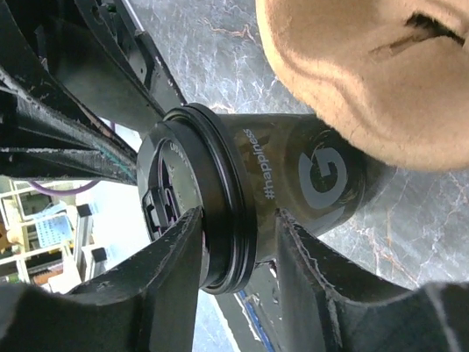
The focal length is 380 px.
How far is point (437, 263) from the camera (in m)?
0.185
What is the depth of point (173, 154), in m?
0.167
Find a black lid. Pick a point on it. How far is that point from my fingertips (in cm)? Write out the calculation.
Where the fingertips would meet: at (237, 215), depth ≈ 15.0 cm
Black lid: at (193, 176), depth ≈ 15.1 cm
Forward = object depth - fingertip depth = 15.1 - 15.0 = 0.1 cm
Right of the fingertips ≈ -1.8 cm
Down from the fingertips ≈ -1.5 cm
Distance = sqrt(forward^2 + right^2 + down^2) = sqrt(0.1^2 + (-1.8)^2 + (-1.5)^2) = 2.3 cm
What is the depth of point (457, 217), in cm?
17.2
